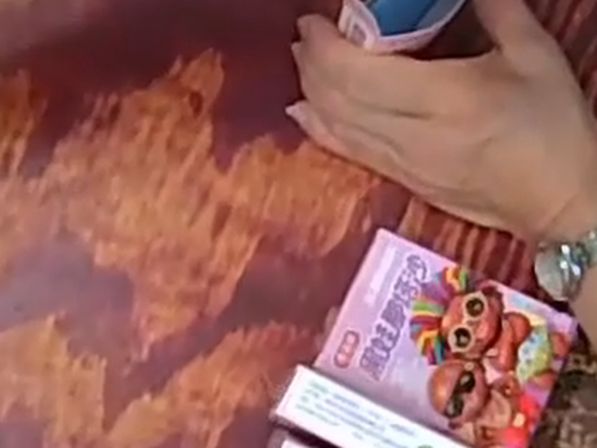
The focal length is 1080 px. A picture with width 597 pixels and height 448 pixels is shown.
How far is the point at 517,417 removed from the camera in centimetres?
45.0

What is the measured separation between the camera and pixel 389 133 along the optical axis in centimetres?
43.8

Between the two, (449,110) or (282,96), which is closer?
(449,110)

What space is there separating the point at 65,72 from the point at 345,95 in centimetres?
14.2

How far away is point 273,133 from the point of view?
48.8 centimetres

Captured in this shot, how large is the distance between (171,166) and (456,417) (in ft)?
0.54

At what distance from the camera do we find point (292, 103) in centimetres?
48.5

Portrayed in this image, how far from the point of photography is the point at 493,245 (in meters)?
0.49

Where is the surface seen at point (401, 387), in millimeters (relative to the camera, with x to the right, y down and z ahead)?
(42, 68, 454)

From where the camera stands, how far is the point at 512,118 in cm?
42.9

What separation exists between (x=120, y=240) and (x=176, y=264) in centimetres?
2.8

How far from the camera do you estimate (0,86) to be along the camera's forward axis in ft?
1.62

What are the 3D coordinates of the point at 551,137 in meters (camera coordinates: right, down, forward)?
(0.101, -0.034, 0.433)

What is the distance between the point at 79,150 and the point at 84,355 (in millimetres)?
92

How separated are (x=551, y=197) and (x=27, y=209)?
22.5 cm

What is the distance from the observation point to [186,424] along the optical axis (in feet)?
1.53

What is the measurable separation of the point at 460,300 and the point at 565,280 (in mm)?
43

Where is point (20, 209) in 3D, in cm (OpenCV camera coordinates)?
(-12.3, -0.6, 47.6)

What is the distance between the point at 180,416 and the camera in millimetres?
466

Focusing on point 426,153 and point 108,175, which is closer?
point 426,153

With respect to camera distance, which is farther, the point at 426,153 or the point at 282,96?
the point at 282,96
